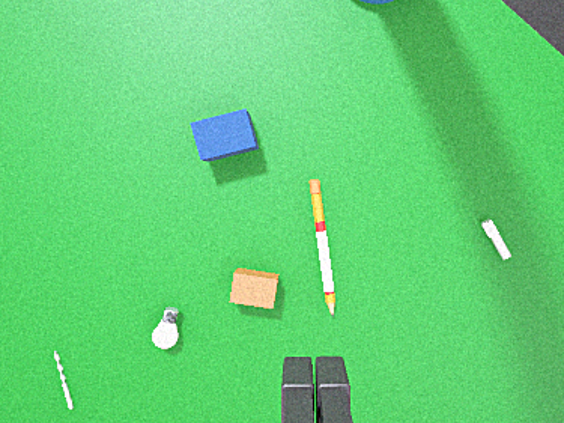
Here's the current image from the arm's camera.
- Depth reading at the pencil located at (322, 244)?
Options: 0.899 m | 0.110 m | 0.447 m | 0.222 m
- 0.447 m
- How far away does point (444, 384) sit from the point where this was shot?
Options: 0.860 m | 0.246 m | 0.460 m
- 0.460 m
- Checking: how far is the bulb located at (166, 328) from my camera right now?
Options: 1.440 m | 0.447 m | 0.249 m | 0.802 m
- 0.447 m
